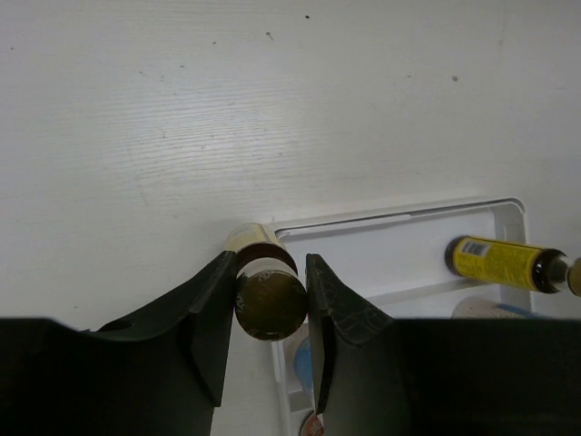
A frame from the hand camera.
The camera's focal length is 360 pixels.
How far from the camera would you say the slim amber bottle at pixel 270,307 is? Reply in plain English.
The slim amber bottle at pixel 270,307 lies at roughly 0.134 m from the camera.
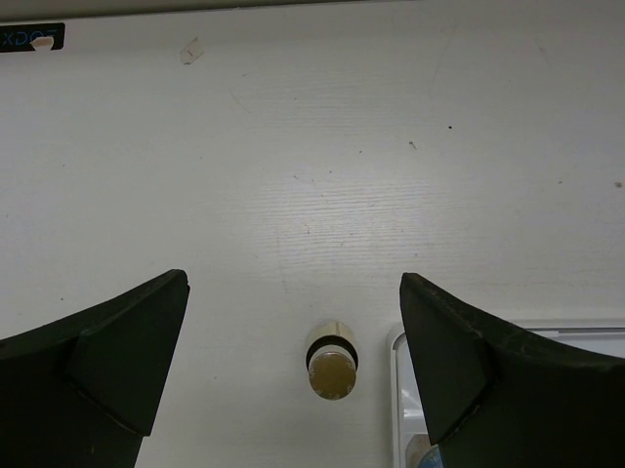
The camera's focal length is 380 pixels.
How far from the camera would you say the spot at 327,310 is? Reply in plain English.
The spot at 327,310 lies at roughly 0.377 m from the camera.
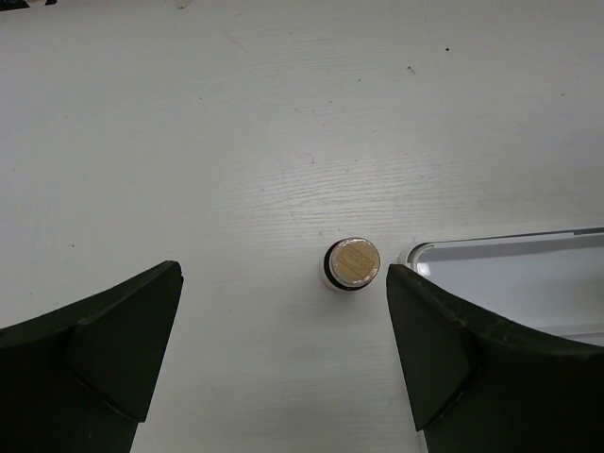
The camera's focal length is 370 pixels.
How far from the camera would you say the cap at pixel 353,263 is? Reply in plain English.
The cap at pixel 353,263 lies at roughly 0.210 m from the camera.
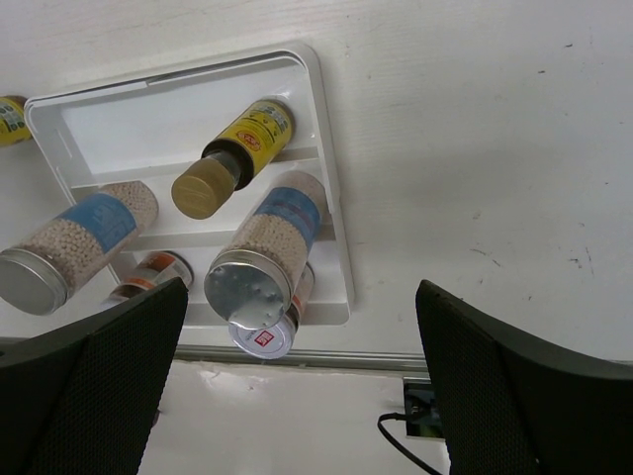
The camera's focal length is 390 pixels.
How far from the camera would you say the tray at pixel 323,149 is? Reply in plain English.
The tray at pixel 323,149 lies at roughly 0.312 m from the camera.
